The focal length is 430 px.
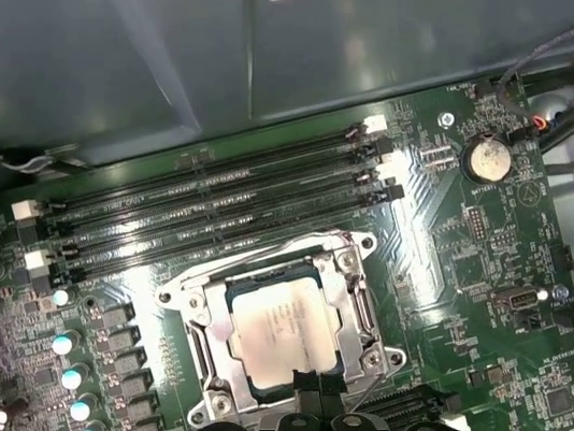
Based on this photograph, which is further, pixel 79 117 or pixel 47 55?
pixel 79 117

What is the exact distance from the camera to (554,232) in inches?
8.21

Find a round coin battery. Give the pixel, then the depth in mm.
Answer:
[486, 160], 200 mm

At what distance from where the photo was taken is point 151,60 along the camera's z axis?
11.4 centimetres

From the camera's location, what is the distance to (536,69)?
0.221 metres

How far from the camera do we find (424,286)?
0.662 feet

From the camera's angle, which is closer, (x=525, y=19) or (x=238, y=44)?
(x=238, y=44)

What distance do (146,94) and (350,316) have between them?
125 millimetres

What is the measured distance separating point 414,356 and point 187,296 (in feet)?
0.362

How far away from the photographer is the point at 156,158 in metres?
0.193

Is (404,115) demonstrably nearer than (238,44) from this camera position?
No

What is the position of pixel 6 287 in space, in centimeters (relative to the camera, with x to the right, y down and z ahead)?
(-12.3, 3.2, 18.6)

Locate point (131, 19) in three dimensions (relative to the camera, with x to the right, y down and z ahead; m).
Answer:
(-0.034, -0.042, 0.093)

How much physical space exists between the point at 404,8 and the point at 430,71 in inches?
2.98

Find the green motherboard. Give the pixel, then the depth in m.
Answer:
(465,289), 0.204 m

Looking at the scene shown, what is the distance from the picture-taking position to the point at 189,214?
19.3 centimetres

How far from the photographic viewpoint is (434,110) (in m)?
0.206

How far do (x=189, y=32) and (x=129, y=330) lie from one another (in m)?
0.132

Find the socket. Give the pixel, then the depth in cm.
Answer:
(284, 330), 18.7 cm

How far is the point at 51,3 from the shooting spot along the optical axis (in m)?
0.083
